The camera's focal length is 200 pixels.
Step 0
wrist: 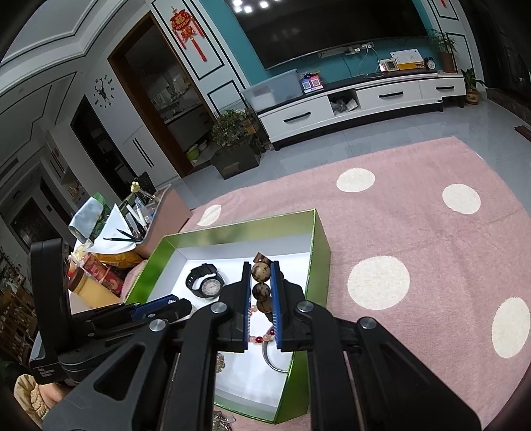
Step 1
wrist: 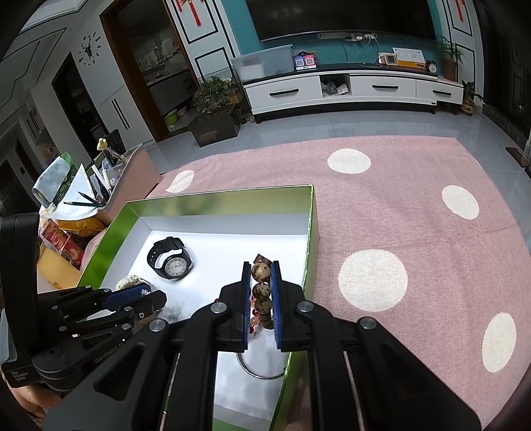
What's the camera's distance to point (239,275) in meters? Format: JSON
{"value_m": 0.22}
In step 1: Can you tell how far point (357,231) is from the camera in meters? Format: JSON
{"value_m": 0.21}
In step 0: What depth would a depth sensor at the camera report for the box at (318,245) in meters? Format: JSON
{"value_m": 0.20}
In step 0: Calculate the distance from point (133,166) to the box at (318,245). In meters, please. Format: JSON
{"value_m": 3.26}
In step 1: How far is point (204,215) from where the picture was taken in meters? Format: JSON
{"value_m": 0.24}
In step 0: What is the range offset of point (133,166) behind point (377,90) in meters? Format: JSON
{"value_m": 1.43}
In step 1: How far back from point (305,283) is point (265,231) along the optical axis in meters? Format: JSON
{"value_m": 0.12}
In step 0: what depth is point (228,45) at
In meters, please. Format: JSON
{"value_m": 1.38}
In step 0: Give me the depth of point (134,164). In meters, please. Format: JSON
{"value_m": 2.58}
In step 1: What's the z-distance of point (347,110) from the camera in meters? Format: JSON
{"value_m": 1.43}
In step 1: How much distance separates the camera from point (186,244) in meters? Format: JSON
{"value_m": 0.27}
